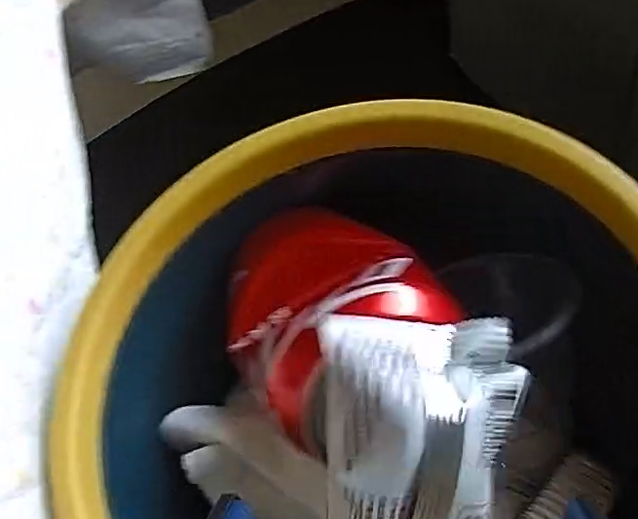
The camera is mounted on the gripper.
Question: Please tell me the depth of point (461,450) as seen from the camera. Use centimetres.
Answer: Roughly 15 cm.

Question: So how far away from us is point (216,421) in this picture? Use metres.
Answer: Roughly 0.22 m.

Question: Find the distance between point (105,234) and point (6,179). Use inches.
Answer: Roughly 36 in.

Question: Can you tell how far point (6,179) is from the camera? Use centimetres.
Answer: Roughly 22 cm.

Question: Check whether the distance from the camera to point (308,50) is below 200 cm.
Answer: Yes.

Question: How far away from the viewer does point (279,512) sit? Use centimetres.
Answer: Roughly 21 cm.

